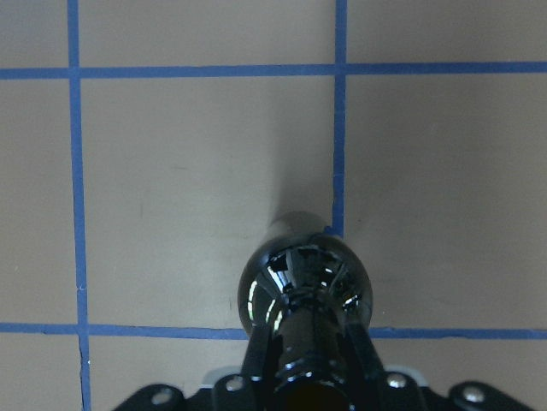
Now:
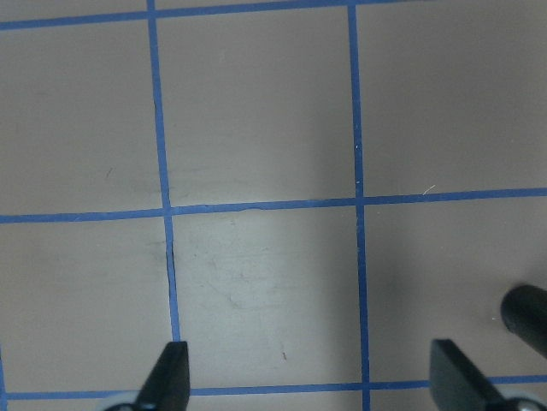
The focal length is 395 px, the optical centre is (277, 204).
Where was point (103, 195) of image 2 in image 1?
hidden
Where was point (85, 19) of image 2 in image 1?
[248, 70]
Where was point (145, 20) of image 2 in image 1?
[330, 78]
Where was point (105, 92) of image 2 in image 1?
[268, 170]
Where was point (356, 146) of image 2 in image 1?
out of view
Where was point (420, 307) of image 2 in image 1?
out of view
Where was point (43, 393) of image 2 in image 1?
out of view
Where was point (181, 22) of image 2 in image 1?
[381, 83]
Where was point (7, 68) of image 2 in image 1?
[134, 130]
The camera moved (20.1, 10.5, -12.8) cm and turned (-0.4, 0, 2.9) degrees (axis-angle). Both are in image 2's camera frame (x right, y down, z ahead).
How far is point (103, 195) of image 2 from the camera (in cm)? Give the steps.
Same point in image 1: hidden, so can't triangulate
Estimated depth ≈ 49.7 cm
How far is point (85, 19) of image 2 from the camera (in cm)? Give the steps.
Same point in image 1: (248, 70)
Lens distortion: small
Corrected for the turn = (248, 70) rotated by (0.4, 0, -2.9) degrees = (241, 69)
Disparity in x = 241 - 85 = 156 px
Pixels from centre = 241 - 277 = -36 px
Depth = (focal length * move right - pixels from centre * move ahead) / disparity = (395 * 20.1 - (-36) * (-12.8)) / 156 = (7939.5 - 460.8) / 156 = 7478.7 / 156 = 47.9 cm
